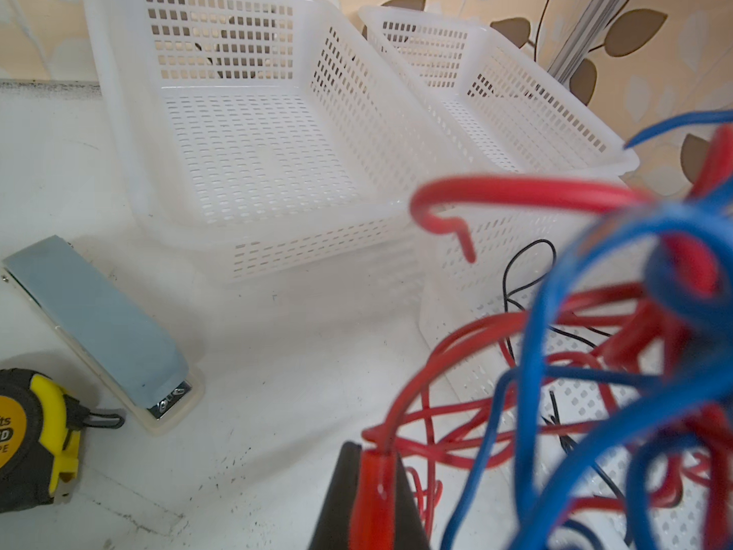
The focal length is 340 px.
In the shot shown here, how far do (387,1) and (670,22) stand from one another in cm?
49.9

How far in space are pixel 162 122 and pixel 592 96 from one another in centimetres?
79.1

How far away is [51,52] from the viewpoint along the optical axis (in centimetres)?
38.2

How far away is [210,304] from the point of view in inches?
11.26

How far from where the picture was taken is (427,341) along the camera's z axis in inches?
12.31

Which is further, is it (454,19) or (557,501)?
(454,19)

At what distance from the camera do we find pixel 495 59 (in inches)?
21.79

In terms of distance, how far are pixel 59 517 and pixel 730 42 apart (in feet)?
3.041

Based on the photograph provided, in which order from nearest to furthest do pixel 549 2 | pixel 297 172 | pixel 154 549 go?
1. pixel 154 549
2. pixel 297 172
3. pixel 549 2

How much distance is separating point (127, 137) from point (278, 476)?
0.233 metres

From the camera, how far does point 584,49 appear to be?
681mm

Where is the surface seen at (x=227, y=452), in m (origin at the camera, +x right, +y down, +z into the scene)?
(-0.095, 0.113, 0.234)

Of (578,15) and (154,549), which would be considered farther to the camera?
(578,15)

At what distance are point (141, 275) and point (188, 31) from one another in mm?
285

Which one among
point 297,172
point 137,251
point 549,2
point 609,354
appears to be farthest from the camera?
point 549,2

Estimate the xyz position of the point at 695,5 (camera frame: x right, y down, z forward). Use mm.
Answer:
(535, -409, 539)

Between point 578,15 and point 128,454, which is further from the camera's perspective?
point 578,15

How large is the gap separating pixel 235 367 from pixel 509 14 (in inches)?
26.81

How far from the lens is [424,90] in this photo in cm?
36.2

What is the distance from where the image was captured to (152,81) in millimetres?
391

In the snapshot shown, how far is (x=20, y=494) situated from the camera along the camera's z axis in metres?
0.175

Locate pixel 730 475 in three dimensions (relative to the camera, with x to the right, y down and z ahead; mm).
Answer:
(70, 36, 65)

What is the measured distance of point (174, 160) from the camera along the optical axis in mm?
346
